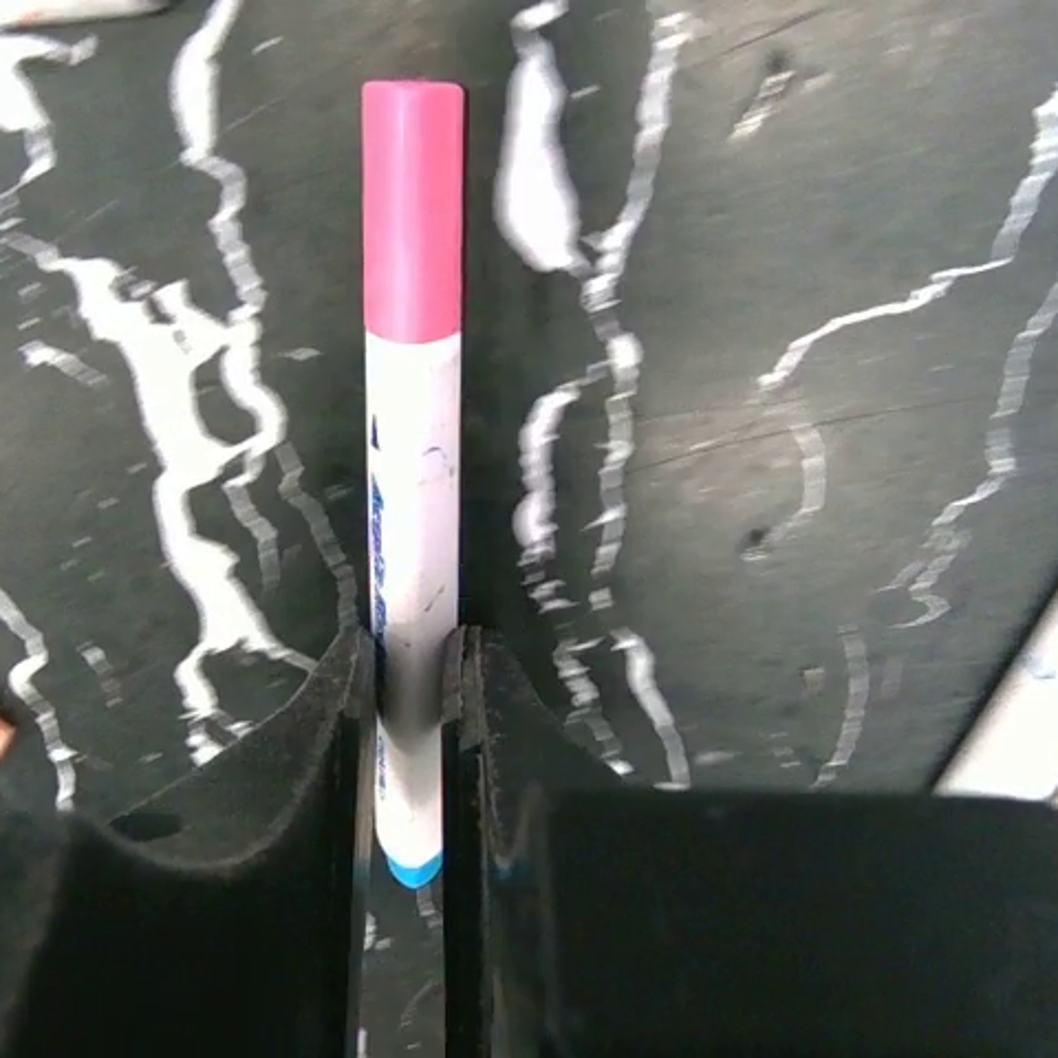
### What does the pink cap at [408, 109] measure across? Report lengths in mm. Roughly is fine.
About 12 millimeters.

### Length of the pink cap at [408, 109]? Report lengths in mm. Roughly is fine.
close to 30 millimeters

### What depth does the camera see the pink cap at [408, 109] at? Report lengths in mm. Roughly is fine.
109 millimeters, roughly.

